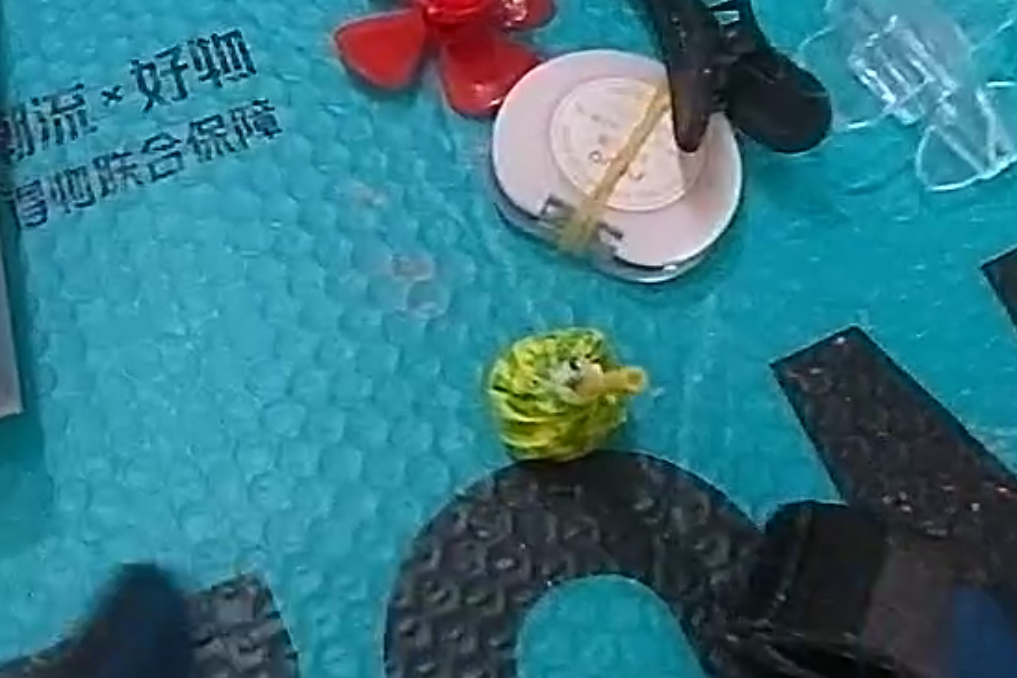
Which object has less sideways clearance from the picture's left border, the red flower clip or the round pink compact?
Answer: The red flower clip
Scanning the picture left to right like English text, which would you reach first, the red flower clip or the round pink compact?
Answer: The red flower clip
